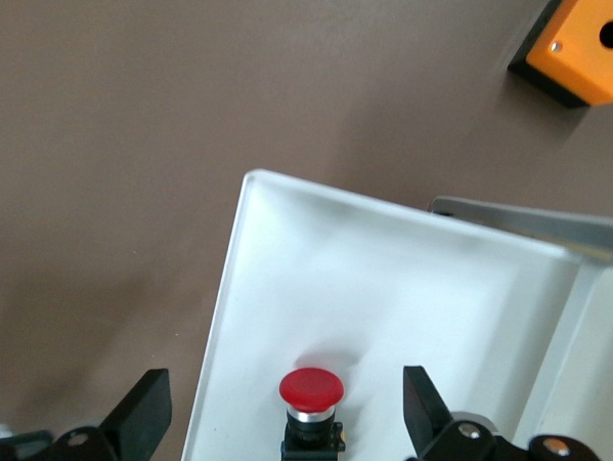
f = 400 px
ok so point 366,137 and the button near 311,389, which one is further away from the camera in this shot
point 366,137
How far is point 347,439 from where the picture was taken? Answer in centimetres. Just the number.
27
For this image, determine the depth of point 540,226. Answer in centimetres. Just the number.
21
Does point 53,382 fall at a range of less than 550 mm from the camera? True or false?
True.
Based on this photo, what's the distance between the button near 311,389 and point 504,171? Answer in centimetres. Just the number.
29
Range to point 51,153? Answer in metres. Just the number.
0.38
